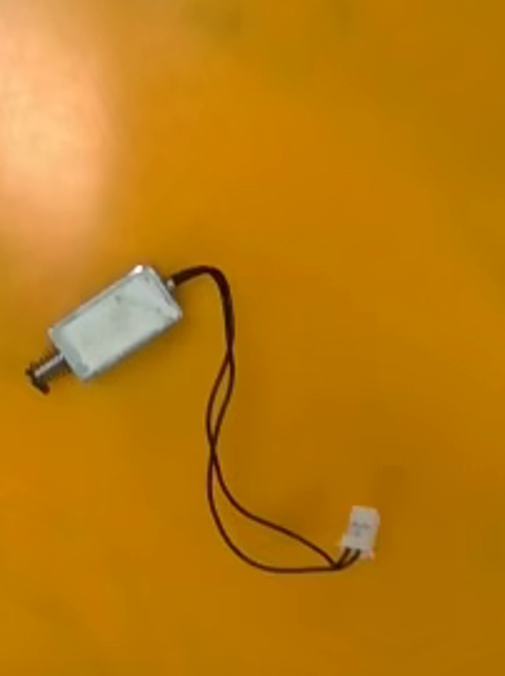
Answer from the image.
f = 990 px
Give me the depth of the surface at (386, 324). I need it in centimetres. 18.1 centimetres.
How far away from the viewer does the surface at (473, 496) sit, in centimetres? 18.6 centimetres.
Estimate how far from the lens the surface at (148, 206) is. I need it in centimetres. 17.5 centimetres.
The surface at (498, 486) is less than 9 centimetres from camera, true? No.
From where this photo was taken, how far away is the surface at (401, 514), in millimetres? 185 millimetres.
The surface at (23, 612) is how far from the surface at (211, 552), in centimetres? 3.7 centimetres.
